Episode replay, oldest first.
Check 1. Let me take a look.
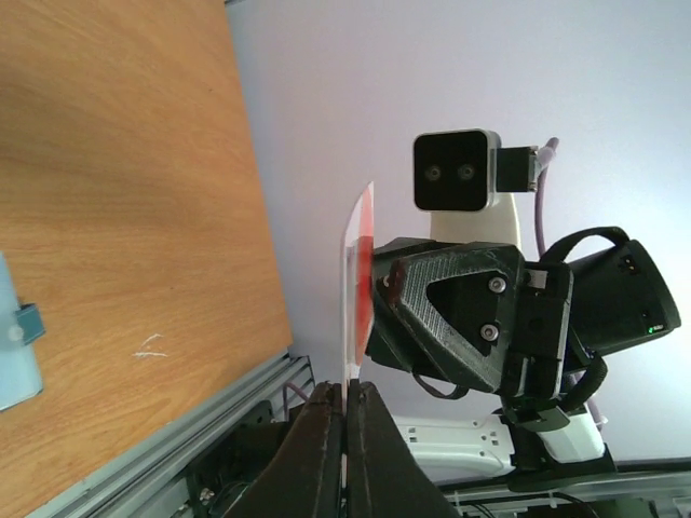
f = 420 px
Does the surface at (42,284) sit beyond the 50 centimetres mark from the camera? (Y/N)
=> N
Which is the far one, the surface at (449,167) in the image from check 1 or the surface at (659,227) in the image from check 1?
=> The surface at (659,227) in the image from check 1
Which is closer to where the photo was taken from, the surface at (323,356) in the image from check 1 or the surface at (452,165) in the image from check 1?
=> The surface at (452,165) in the image from check 1
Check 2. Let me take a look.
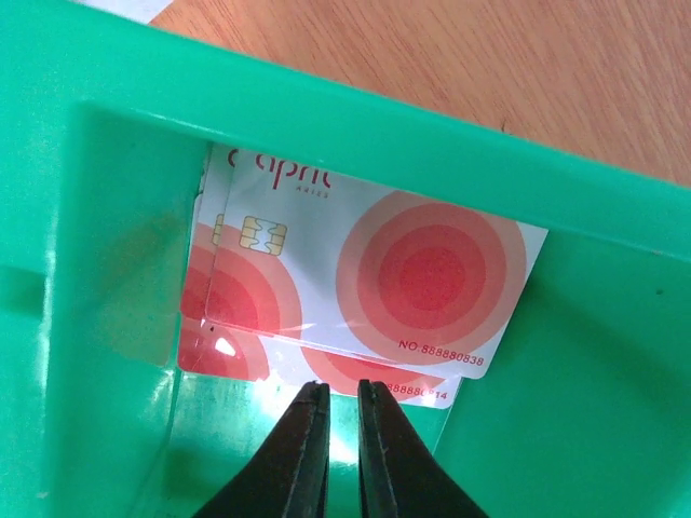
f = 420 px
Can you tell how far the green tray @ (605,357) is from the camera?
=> 9.3 centimetres
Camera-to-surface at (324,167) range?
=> 5.1 centimetres
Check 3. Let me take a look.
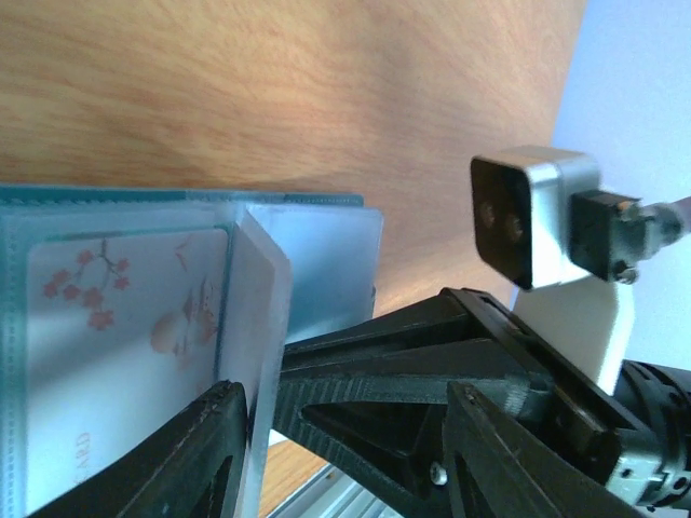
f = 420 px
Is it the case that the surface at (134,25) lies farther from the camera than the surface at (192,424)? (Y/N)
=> Y
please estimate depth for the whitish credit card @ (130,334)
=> 10.4 centimetres
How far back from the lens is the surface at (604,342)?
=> 13.0 centimetres
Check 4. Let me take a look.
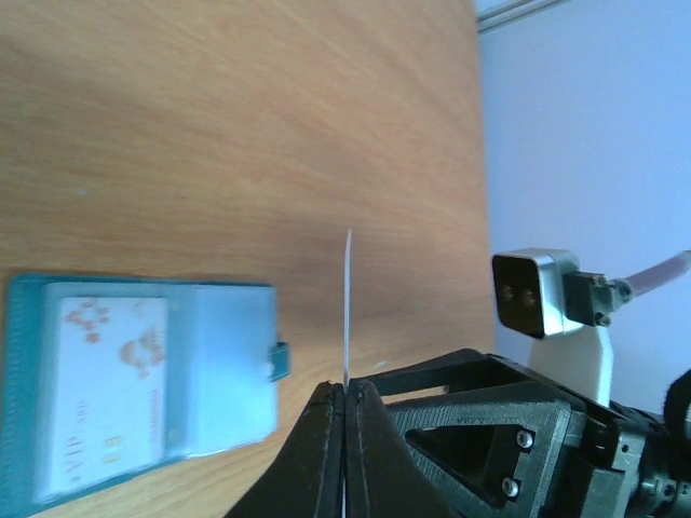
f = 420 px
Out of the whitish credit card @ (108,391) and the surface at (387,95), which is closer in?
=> The whitish credit card @ (108,391)
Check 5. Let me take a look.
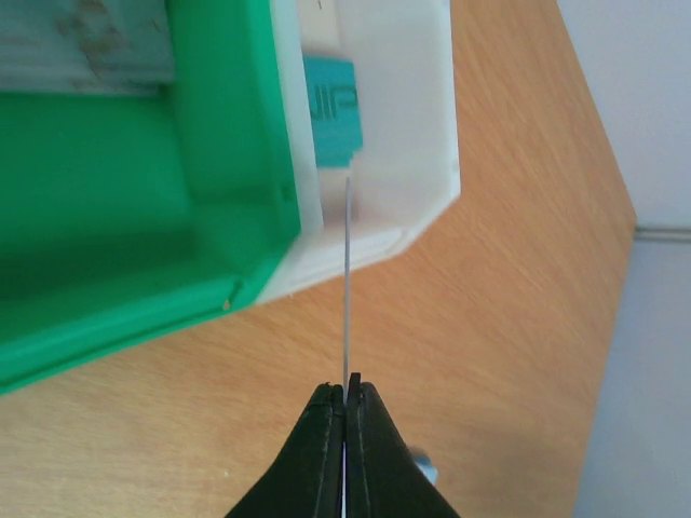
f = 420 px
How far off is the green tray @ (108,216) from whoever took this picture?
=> 19.1 centimetres
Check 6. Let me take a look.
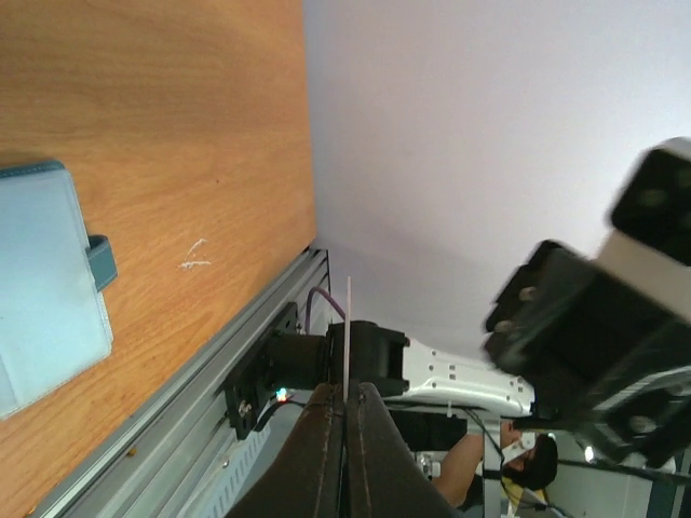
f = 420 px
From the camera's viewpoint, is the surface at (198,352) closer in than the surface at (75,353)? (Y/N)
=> N
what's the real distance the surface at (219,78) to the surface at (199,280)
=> 18.2 centimetres
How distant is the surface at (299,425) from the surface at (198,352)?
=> 31.3 centimetres
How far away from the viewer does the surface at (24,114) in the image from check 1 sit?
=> 32.5 centimetres
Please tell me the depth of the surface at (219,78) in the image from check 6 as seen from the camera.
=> 37.7 centimetres
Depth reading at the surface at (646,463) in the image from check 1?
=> 68.2 centimetres
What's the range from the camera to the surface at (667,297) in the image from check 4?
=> 61.0 centimetres
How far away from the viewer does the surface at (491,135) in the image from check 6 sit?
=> 65.0 centimetres
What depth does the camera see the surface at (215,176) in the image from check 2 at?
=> 10.7 centimetres
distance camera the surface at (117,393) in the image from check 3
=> 10.5 centimetres
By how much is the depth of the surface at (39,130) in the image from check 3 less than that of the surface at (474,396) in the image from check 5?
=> 35.6 centimetres
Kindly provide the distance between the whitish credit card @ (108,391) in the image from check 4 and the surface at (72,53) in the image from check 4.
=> 17.0 centimetres
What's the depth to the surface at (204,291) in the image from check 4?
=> 24.6 centimetres
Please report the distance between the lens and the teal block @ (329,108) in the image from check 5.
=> 25.9 centimetres
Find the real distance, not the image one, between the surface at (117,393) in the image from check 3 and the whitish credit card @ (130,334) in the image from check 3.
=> 1.6 centimetres
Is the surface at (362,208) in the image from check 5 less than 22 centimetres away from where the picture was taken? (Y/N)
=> N
